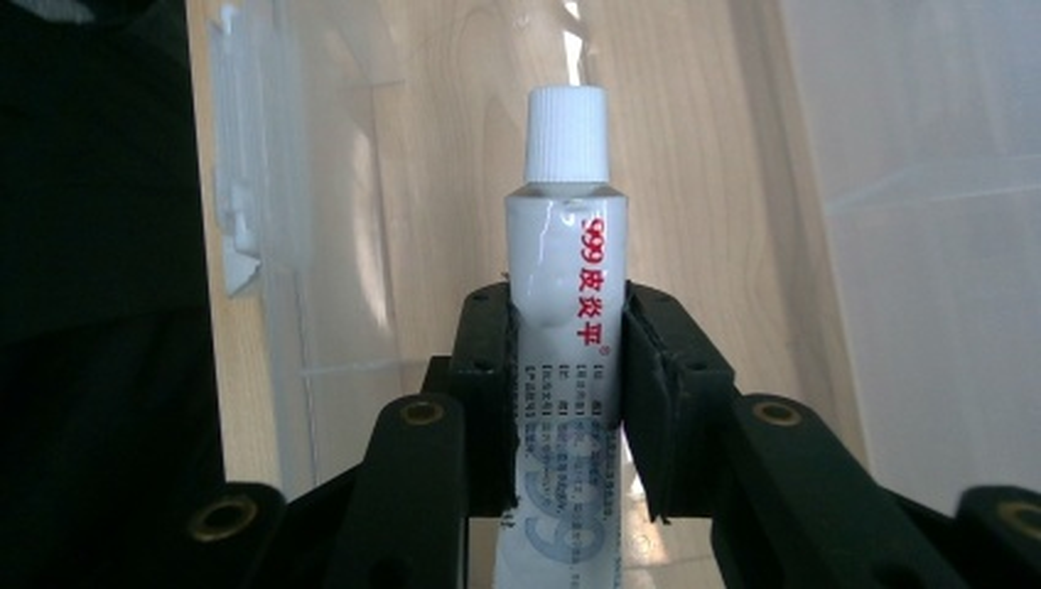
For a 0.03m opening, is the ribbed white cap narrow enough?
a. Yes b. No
a.
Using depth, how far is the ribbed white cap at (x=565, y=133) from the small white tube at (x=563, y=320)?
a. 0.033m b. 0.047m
a.
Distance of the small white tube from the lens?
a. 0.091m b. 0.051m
a.
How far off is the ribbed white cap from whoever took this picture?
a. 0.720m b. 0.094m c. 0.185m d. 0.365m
b.
